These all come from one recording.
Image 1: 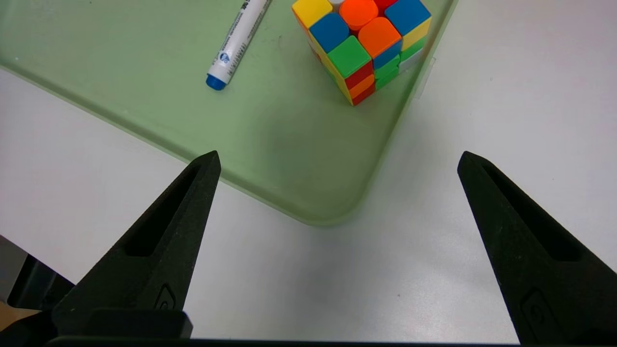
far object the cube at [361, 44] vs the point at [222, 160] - the point at [222, 160]
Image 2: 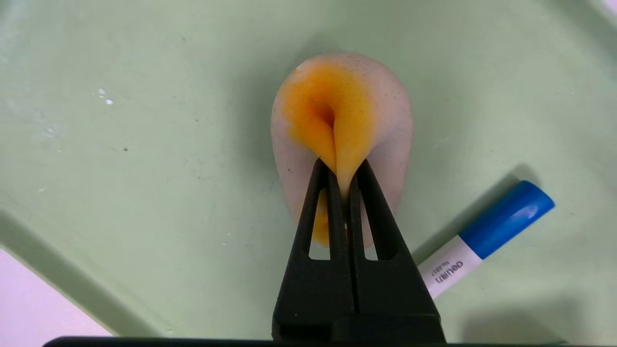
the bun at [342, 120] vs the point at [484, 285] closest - the bun at [342, 120]
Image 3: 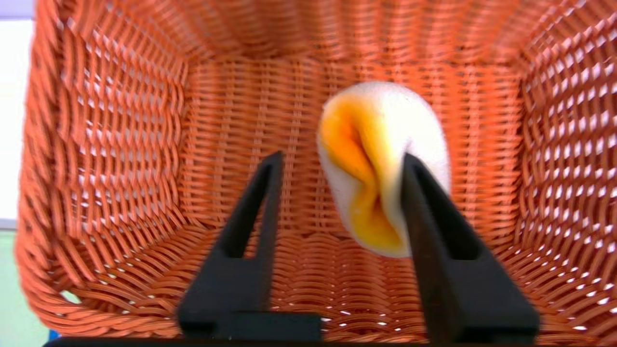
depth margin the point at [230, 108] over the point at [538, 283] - 0.057 metres
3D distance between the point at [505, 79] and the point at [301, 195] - 0.158 metres
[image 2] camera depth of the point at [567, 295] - 0.153 metres
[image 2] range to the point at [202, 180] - 0.160 metres
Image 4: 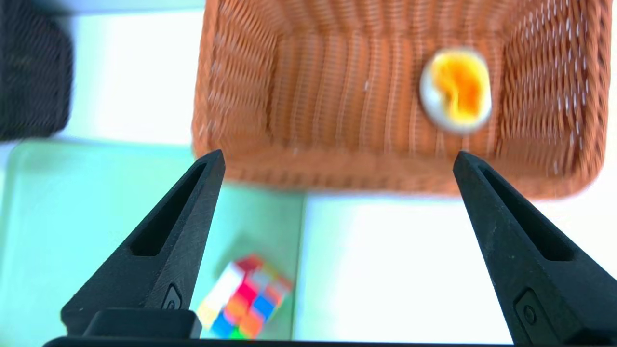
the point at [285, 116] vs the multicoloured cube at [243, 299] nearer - the multicoloured cube at [243, 299]
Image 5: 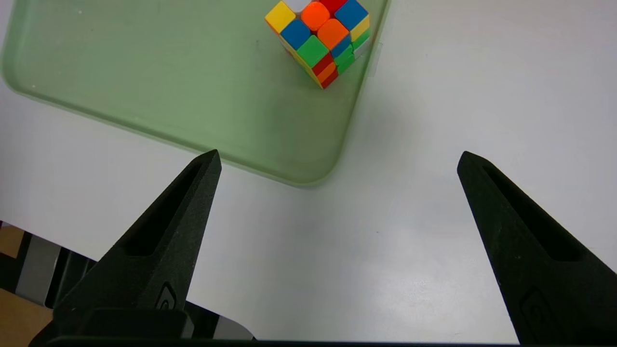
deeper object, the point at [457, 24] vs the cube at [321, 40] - the point at [457, 24]
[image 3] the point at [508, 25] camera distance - 0.183 metres
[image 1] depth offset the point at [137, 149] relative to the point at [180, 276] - 0.176 metres
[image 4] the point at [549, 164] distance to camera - 0.226 metres
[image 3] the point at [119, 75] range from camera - 0.181 metres
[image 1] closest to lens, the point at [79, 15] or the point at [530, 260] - the point at [530, 260]
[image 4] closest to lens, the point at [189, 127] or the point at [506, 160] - the point at [506, 160]
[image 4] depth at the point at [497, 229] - 0.088 metres
